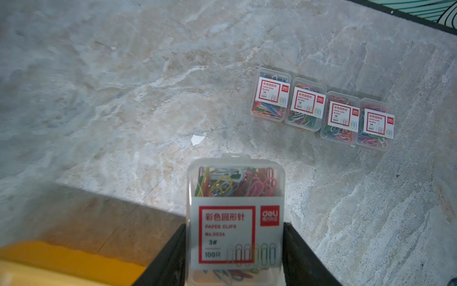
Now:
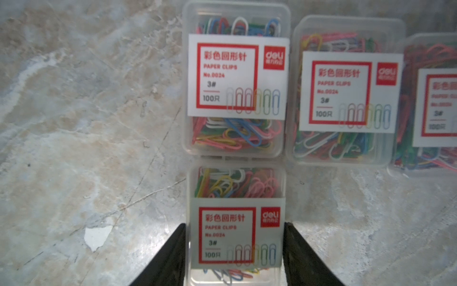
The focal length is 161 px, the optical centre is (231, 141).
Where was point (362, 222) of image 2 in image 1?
[312, 162]
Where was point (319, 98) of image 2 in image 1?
[298, 101]
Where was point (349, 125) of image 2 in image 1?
[307, 112]
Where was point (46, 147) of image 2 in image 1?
[189, 97]
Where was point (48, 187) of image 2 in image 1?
[184, 113]
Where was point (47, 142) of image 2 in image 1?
[190, 96]
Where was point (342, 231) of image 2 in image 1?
[303, 164]
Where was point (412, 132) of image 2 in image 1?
[327, 119]
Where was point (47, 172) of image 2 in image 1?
[185, 107]
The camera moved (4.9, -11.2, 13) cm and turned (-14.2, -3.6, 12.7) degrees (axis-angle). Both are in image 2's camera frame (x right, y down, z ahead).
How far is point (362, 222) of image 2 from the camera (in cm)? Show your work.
Match in image 1: (312, 162)
Lens distortion: small, but non-square pixels can throw off triangulation
Depth by eye ≈ 11.0 cm
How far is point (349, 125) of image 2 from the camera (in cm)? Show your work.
Match in image 1: (307, 112)
Lens distortion: small
Corrected for the turn = (307, 112) rotated by (14.2, 3.6, -12.7) degrees = (314, 46)
Parallax in y = 46 − 125 = -79 px
Pixels from centre = 46 − 141 = -95 px
Depth = (focal length × move down − pixels from centre × move ahead) ÷ parallax = (161 × (-11.2) − (-95) × 13) ÷ (-79) = (-1803.2 − (-1235)) ÷ (-79) = -568.2 ÷ (-79) = 7.2 cm
